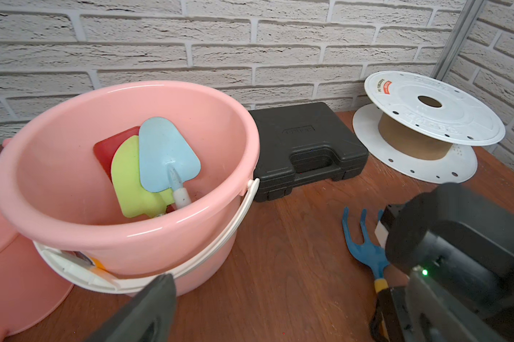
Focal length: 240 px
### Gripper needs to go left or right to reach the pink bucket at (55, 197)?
Left.

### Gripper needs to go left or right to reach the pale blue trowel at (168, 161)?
Left.

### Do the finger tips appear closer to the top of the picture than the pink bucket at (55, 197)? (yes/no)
No.

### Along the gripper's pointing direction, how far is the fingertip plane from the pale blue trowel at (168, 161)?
0.212m.

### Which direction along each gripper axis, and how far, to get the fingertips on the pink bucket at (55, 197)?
0.224m left, 0.058m down, 0.121m forward.

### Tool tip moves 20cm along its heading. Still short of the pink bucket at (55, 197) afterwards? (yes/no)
No.

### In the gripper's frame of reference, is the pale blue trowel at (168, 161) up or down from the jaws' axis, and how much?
0.076m down.

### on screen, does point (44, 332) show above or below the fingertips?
Below.

